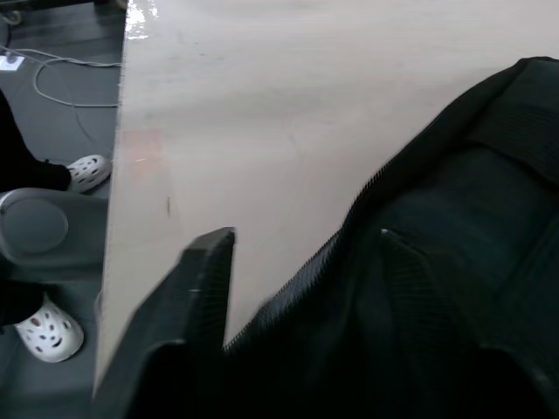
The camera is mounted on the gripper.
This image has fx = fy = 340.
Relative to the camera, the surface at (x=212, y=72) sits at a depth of 22.1 cm.
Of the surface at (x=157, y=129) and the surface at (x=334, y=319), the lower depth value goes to the surface at (x=334, y=319).
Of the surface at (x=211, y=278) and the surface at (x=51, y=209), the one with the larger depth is the surface at (x=51, y=209).
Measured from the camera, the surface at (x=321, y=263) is 10.1 cm away.
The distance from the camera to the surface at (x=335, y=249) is 10.2 cm.
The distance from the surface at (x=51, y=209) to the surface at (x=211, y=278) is 34.9 cm.
